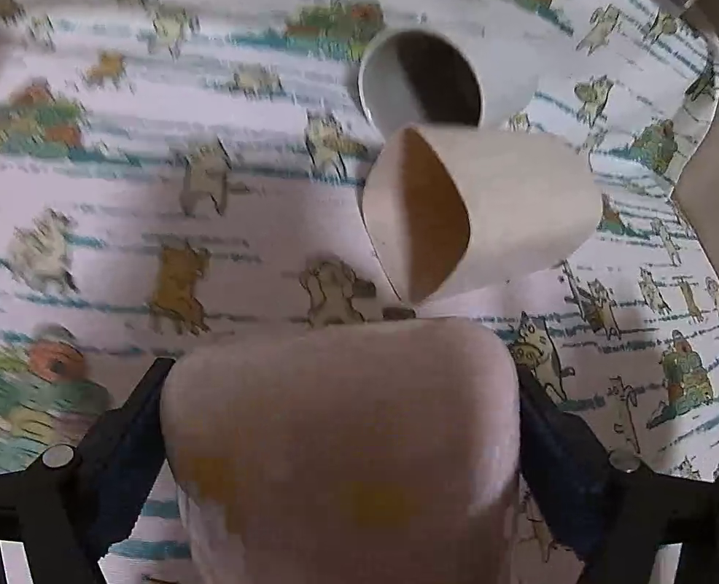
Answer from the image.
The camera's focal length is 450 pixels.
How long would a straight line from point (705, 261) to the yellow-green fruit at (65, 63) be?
not in frame
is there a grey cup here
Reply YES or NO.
YES
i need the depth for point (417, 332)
9.2 cm
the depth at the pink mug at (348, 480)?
7.9 cm
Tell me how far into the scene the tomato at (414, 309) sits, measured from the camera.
not in the image
